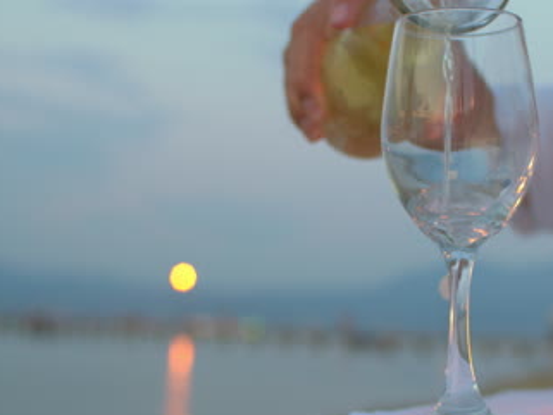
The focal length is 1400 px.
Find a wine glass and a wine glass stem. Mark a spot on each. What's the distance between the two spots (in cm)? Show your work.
Wine glass: at (460, 167), depth ≈ 68.9 cm
Wine glass stem: at (460, 340), depth ≈ 70.5 cm
Offset across the image ≈ 8.6 cm
Depth offset = 70.5 − 68.9 = 1.6 cm
Total distance = √(offset across the image² + depth offset²) = √(8.6² + 1.6²) = 8.7 cm
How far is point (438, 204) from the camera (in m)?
0.696
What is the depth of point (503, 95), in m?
0.696
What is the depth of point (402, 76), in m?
0.706
